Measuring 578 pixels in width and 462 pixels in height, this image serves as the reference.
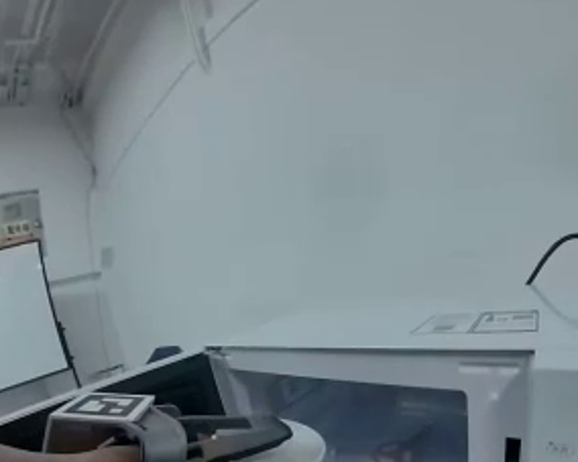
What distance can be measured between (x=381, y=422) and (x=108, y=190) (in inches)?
90.27

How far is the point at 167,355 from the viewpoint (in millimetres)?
1568

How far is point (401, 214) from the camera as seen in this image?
727 millimetres

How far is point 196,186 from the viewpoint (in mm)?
1323

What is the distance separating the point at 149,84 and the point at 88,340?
5.732 feet

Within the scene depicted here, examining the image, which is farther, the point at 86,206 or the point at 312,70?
the point at 86,206

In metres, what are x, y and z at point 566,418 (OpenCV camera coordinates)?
(0.128, 0.076, 0.088)

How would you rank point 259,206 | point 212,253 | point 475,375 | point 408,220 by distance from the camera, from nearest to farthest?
point 475,375, point 408,220, point 259,206, point 212,253

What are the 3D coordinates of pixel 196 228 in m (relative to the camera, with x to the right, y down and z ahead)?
(-0.394, -0.018, 1.334)

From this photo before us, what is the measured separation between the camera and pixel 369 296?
78.3 cm

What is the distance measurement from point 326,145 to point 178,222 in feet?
2.793

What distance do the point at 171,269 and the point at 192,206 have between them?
370 millimetres

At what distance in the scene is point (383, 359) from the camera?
191mm

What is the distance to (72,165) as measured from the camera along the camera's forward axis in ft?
7.540

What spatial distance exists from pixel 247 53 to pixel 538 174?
39.02 inches

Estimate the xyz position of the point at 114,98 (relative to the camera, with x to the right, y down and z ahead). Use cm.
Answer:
(-114.0, -92.4, 199.3)

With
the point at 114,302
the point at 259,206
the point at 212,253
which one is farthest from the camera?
the point at 114,302

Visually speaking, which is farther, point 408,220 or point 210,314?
point 210,314

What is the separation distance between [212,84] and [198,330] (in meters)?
1.057

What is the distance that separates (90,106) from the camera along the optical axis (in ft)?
7.708

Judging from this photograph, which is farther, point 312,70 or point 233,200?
point 233,200

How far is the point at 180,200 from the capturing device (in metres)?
1.417

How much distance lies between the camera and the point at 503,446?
0.127 metres
